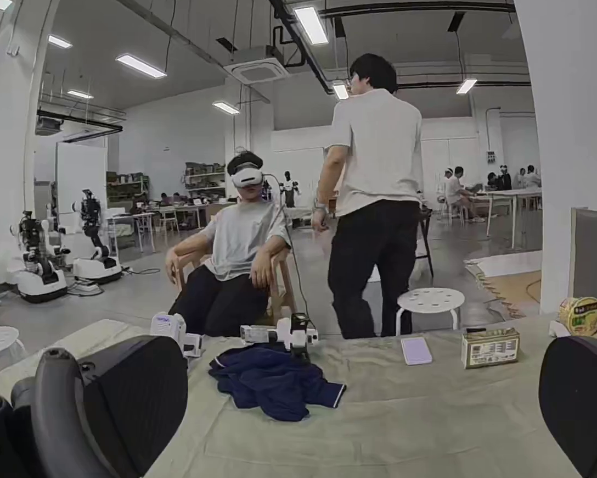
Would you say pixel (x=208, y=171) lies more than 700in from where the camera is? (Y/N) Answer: N
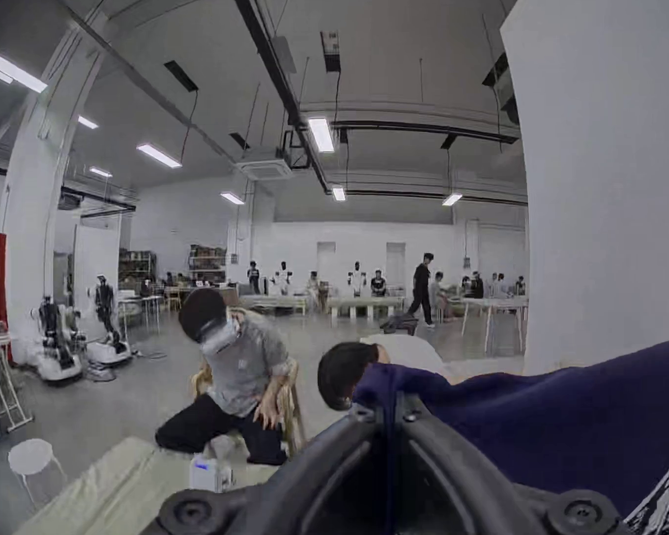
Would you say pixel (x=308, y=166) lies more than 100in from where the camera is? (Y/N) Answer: Y
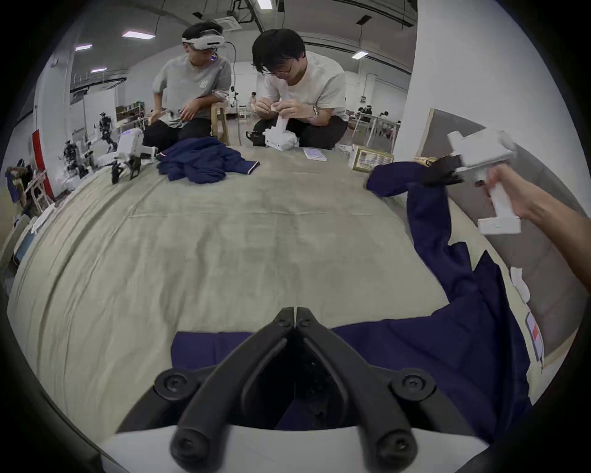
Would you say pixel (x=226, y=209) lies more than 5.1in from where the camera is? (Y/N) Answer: Y
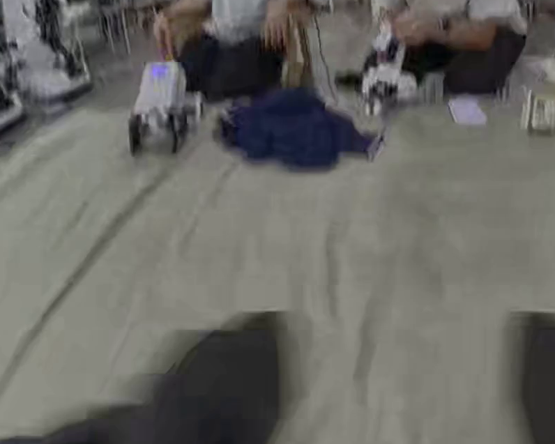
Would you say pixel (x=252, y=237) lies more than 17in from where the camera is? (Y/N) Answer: Y
